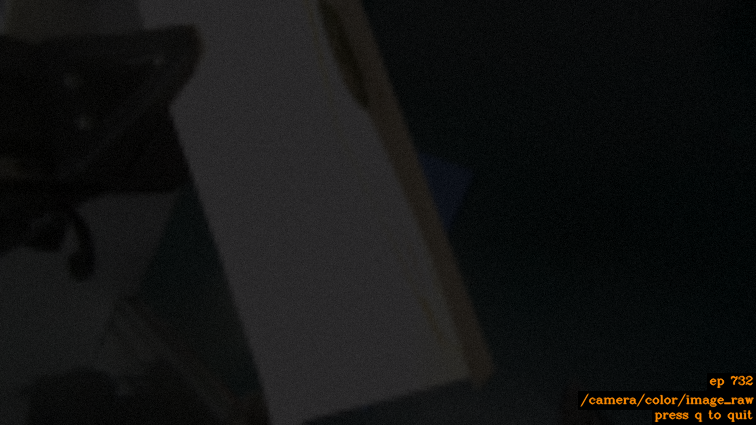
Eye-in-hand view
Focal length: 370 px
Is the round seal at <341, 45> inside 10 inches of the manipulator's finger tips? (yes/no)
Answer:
yes
